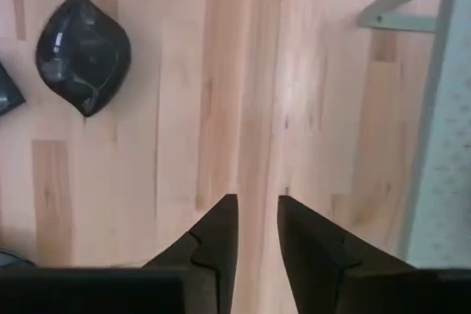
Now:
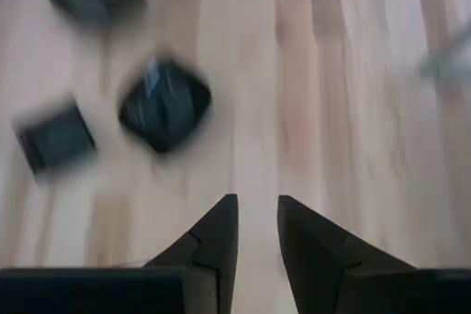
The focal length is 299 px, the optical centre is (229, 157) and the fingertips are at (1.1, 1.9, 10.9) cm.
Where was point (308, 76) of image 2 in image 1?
[240, 23]
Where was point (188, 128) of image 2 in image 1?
[115, 83]
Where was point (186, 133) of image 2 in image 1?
[113, 88]
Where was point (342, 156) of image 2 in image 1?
[263, 113]
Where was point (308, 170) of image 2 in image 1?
[229, 127]
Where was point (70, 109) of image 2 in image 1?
out of view
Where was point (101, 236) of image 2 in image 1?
[45, 174]
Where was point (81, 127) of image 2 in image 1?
[4, 78]
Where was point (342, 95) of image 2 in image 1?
[272, 46]
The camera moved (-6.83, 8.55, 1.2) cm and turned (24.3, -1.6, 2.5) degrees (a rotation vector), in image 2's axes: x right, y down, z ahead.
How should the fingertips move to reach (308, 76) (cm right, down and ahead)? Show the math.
In image 1: (240, 23)
Lens distortion: small
Without the rotation = (240, 23) rotated by (-24.3, 1.6, -2.5) degrees = (244, 157)
Disparity in y = 157 - 76 = 81 px
Pixels from centre = 157 - 157 = 0 px
Depth = (focal length · move down - pixels from centre · move ahead) / disparity = (299 · 8.55 - 0 · 1.2) / 81 = (2556.45 - 0) / 81 = 2556.45 / 81 = 31.6 cm
Right of the camera ≈ 8.5 cm
Down from the camera ≈ -8.6 cm
Offset = (right, down, depth) - fingertips = (8.5, -8.6, 31.6) - (1.1, 1.9, 10.9) = (7.4, -10.5, 20.7) cm
If I closed now, would that point be between the fingertips? no
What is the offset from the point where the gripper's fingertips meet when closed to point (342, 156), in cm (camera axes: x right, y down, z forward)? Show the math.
In image 1: (263, 113)
Lens distortion: small
Without the rotation = (263, 113) rotated by (-24.3, 1.6, -2.5) degrees = (274, 241)
Disparity in y = 241 - 156 = 85 px
Pixels from centre = 241 - 157 = 84 px
Depth = (focal length · move down - pixels from centre · move ahead) / disparity = (299 · 8.55 - 84 · 1.2) / 85 = (2556.45 - 100.8) / 85 = 2455.65 / 85 = 28.9 cm
Right of the camera ≈ 11.1 cm
Down from the camera ≈ -0.1 cm
Offset = (right, down, depth) - fingertips = (11.1, -0.1, 28.9) - (1.1, 1.9, 10.9) = (10.0, -2.0, 18.0) cm
If I closed now, would that point be between the fingertips? no
